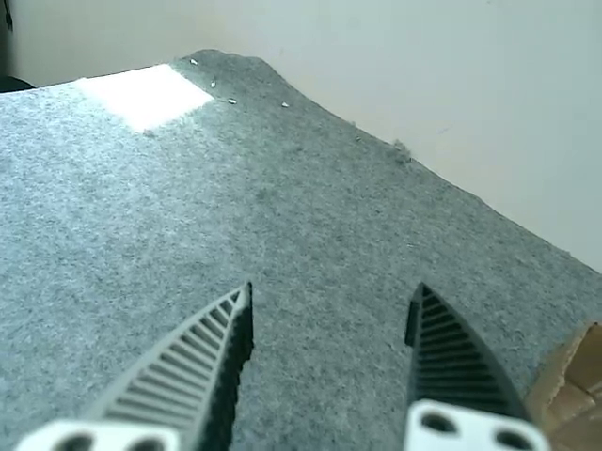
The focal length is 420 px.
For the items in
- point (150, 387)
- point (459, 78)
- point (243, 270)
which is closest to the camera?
point (150, 387)

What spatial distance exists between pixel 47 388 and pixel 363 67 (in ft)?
1.573

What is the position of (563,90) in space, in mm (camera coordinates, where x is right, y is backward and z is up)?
(253, -407, 131)

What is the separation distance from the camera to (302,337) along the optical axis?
0.297 m

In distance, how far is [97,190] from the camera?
34.1 centimetres

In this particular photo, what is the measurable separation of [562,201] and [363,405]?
0.340 m

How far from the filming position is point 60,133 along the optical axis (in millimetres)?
375

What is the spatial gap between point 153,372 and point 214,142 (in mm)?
353

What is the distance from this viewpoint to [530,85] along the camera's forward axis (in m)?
0.424

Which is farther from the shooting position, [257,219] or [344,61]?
[344,61]

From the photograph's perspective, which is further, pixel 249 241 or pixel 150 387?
pixel 249 241

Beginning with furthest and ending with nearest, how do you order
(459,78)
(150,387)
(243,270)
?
(459,78), (243,270), (150,387)

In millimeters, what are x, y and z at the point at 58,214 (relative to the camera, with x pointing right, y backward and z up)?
(-177, -313, 10)

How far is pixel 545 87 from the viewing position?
416 millimetres

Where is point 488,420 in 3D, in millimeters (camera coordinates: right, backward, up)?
(33, -75, -34)

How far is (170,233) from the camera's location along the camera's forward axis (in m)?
0.330

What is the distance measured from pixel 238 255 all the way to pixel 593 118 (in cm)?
35.6

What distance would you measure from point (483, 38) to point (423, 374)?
0.439 meters

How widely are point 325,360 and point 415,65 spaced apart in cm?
36.2

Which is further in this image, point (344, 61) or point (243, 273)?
point (344, 61)

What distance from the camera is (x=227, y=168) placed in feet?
1.305

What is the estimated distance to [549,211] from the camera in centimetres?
47.9

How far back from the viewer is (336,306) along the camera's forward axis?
0.322m
